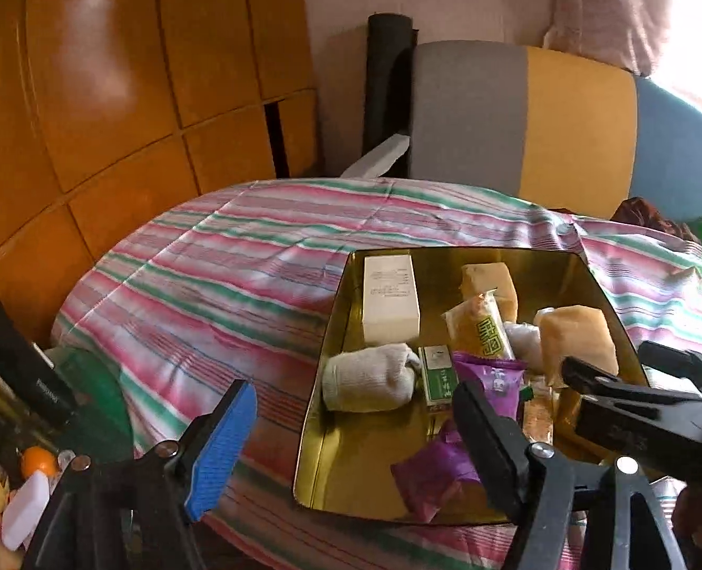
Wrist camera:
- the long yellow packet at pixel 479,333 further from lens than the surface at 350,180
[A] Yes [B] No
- [B] No
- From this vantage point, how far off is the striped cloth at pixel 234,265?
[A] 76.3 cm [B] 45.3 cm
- [B] 45.3 cm
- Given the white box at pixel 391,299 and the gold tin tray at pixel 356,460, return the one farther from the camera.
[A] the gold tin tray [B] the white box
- [B] the white box
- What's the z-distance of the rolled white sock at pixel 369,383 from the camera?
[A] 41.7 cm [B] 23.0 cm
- [B] 23.0 cm
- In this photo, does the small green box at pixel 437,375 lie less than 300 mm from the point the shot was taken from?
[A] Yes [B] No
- [A] Yes
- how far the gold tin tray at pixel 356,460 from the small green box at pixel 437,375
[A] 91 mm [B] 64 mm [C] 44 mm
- [A] 91 mm
